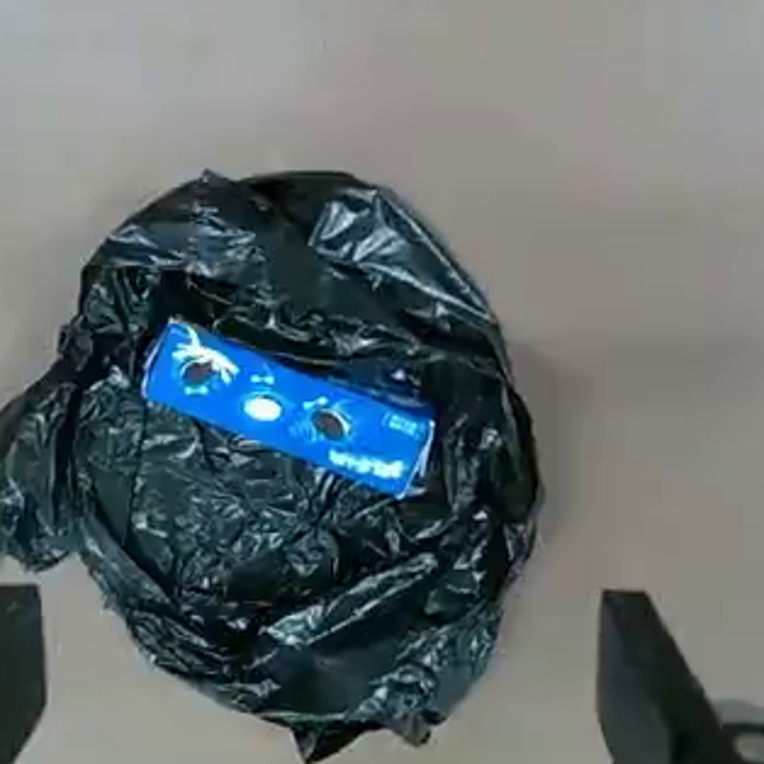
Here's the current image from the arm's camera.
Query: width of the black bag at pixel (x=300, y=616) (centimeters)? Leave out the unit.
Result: 33.4
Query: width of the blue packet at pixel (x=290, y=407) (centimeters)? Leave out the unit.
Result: 5.0
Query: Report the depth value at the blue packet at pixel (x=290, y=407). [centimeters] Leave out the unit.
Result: 58.0
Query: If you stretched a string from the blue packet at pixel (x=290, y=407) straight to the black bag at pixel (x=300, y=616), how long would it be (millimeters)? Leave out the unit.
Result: 170
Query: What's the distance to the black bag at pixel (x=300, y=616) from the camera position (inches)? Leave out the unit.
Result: 25.7
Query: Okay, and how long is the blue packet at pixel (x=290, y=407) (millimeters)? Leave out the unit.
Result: 179
